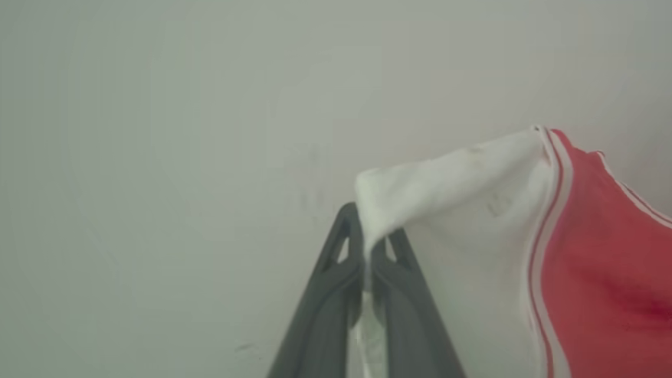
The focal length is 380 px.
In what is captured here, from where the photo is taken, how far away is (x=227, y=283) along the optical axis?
30.8 centimetres

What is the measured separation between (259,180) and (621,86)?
30.2cm

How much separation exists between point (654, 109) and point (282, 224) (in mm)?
330

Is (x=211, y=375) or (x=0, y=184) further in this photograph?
(x=211, y=375)

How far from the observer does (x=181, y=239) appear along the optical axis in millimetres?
295

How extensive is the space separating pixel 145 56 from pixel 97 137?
0.07m

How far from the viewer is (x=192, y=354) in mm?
325

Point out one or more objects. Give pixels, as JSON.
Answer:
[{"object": "garment", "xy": [642, 283]}]

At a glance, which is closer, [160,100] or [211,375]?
[160,100]

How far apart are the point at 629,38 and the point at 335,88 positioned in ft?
0.79

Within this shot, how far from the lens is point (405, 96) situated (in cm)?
27.5

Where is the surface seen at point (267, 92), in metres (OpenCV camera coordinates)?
(-0.047, -0.067, 0.269)

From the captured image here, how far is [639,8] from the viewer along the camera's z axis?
26.5 centimetres

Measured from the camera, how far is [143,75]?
262 millimetres

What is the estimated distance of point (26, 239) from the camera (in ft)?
0.94

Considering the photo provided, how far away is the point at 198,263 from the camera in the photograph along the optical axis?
0.990ft

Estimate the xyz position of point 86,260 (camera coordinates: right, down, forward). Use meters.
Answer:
(-0.183, 0.053, 0.294)
